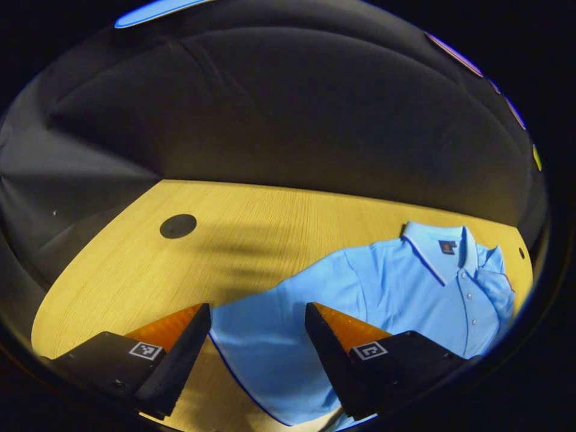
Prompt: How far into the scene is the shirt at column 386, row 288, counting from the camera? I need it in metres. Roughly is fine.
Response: 0.15 metres

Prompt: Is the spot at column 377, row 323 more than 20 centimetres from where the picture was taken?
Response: no

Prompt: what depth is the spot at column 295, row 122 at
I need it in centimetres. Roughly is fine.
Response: 19 centimetres

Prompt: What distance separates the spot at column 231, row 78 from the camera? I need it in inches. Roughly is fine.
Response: 6 inches

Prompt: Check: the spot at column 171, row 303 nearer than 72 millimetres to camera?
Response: no

